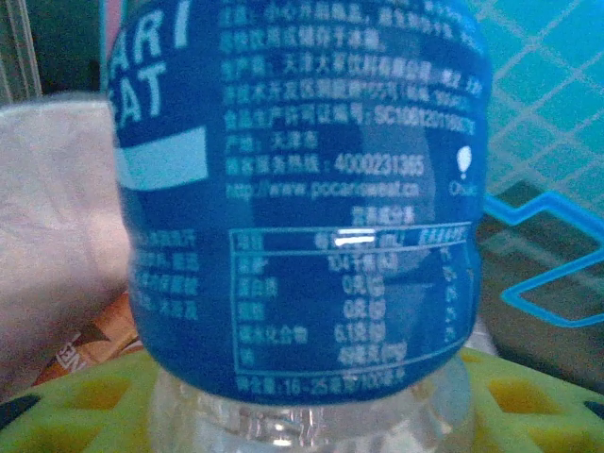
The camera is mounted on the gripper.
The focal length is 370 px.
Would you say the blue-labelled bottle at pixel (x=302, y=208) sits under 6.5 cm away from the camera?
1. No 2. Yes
2
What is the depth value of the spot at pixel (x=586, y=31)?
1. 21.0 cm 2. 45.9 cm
1
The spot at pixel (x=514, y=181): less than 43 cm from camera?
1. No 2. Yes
2
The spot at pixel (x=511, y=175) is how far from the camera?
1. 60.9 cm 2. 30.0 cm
2
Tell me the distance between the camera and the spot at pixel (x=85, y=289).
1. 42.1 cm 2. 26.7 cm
2
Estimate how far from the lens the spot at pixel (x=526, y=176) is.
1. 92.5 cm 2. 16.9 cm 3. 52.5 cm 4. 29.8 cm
4
